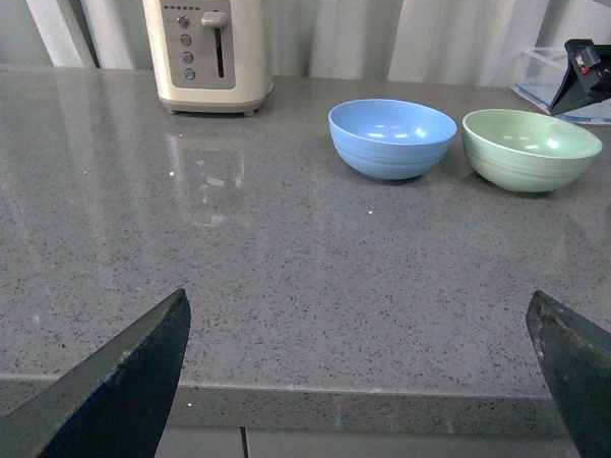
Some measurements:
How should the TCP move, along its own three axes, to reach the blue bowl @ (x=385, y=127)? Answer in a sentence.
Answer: In the end effector's own frame, reaching the blue bowl @ (x=385, y=127) takes a move of 0.074 m to the right, 0.077 m down and 0.395 m forward.
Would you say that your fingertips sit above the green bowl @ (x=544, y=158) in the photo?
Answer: No.
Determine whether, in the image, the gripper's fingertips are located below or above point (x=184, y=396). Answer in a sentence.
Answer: In the image, the gripper's fingertips are above point (x=184, y=396).
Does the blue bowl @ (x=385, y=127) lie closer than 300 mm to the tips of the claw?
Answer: No.
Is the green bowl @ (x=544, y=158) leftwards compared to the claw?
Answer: No.
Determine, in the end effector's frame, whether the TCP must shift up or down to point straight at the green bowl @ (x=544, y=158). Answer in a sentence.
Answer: To aim directly at the green bowl @ (x=544, y=158), the end effector must shift, in its own frame, down.
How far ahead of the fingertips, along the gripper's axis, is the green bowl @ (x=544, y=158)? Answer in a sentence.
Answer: Measured along the approach axis, the fingertips are short of the green bowl @ (x=544, y=158) by 0.261 m.
